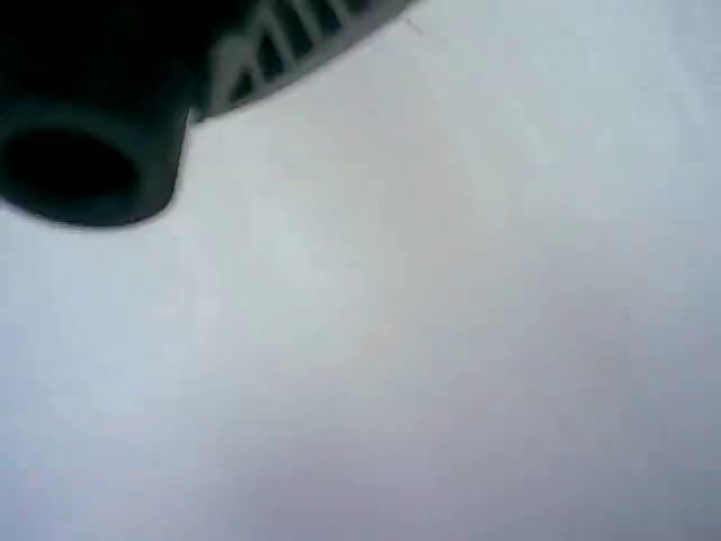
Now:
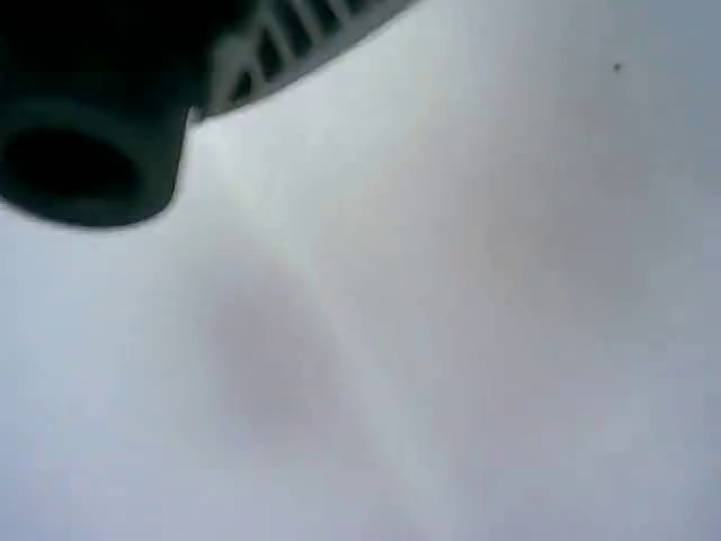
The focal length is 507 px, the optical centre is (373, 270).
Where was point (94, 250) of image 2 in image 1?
[306, 217]
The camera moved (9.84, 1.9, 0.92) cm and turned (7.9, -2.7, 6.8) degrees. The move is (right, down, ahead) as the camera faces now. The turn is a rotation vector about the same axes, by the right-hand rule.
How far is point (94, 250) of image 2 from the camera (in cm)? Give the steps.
Match in image 1: (306, 217)
Lens distortion: small
With the camera's turn undone = (306, 217) rotated by (-7.9, 2.7, -6.8) degrees = (329, 294)
Shift in x = 329 - 94 = 235 px
Pixels from centre = 329 - 373 = -44 px
Depth = (focal length * move right - pixels from centre * move ahead) / shift = (507 * 9.84 - (-44) * 0.92) / 235 = (4988.88 - (-40.48)) / 235 = 5029.36 / 235 = 21.4 cm
